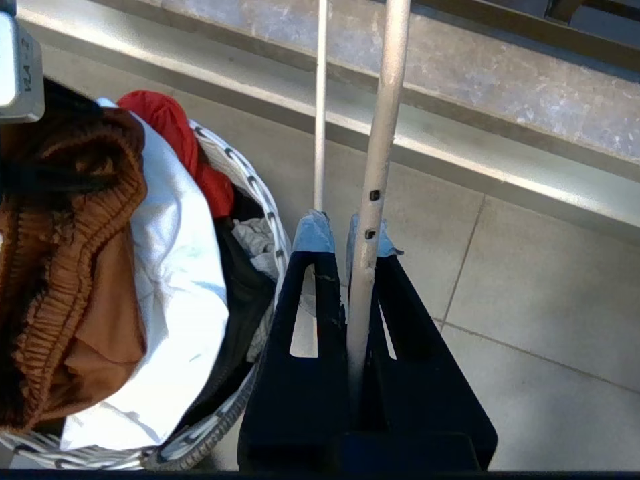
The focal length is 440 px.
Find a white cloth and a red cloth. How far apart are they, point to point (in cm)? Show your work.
White cloth: at (180, 286), depth ≈ 40.3 cm
Red cloth: at (154, 105), depth ≈ 40.6 cm
Gap across the image ≈ 17.0 cm
Depth gap = 40.6 - 40.3 = 0.3 cm
Distance = sqrt(gap across the image^2 + depth gap^2) = sqrt(17.0^2 + 0.3^2) = 17.0 cm
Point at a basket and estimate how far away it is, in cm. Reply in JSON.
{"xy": [186, 448], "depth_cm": 36.8}
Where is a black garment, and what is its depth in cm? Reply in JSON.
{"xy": [249, 283], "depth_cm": 43.1}
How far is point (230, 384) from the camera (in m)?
0.424
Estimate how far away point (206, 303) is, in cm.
40.0
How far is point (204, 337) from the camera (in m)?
0.395
